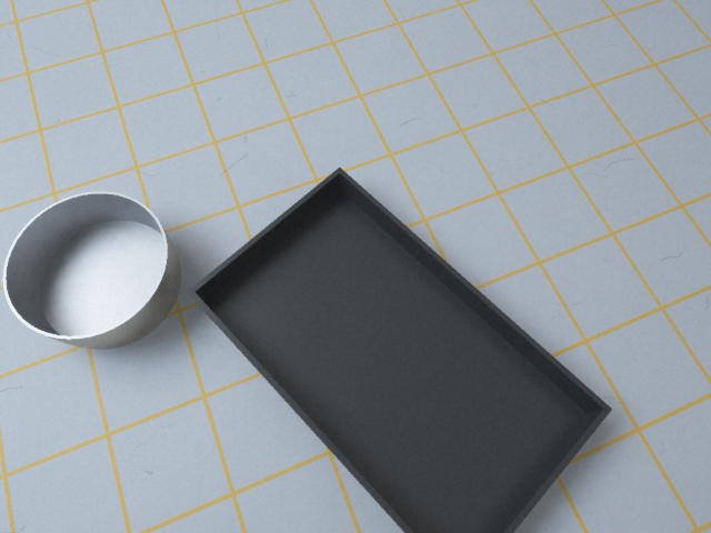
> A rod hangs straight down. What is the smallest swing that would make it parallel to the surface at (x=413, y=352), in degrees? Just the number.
90
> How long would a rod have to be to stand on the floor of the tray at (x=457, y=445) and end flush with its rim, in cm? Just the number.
1.8
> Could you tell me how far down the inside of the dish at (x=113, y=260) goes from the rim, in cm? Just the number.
2.6
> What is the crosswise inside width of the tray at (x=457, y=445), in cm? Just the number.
9.8
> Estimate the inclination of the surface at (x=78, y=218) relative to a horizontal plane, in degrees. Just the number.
85
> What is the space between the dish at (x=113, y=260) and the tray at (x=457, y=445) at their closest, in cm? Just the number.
1.0
